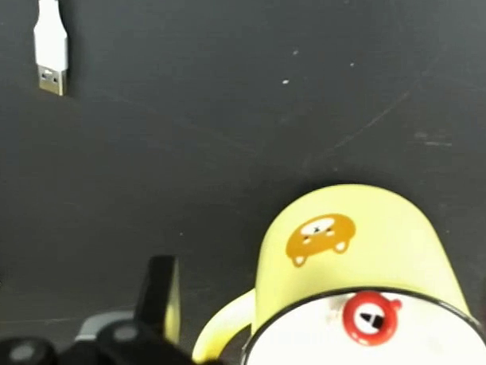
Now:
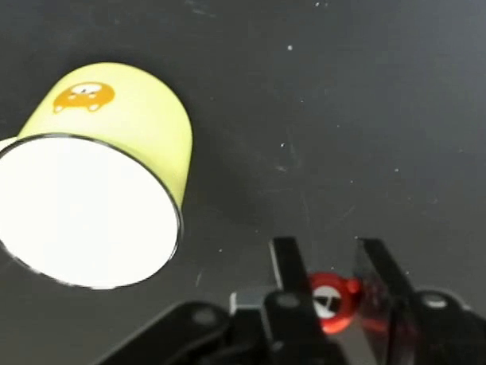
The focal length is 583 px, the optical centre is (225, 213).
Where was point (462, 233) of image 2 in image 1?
out of view
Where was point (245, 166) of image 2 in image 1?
out of view
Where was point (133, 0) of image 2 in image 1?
[348, 129]
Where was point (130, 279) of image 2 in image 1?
out of view
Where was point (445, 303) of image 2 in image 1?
on the gripper
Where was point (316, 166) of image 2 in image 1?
out of view
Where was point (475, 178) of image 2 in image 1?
out of view
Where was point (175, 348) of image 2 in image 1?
on the gripper
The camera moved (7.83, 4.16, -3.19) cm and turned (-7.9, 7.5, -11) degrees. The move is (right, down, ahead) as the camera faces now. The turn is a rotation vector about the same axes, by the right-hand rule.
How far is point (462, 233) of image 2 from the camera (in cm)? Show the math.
In image 1: out of view, so can't triangulate
Depth ≈ 37.8 cm
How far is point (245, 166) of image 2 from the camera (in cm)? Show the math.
In image 1: out of view, so can't triangulate
Depth ≈ 35.8 cm
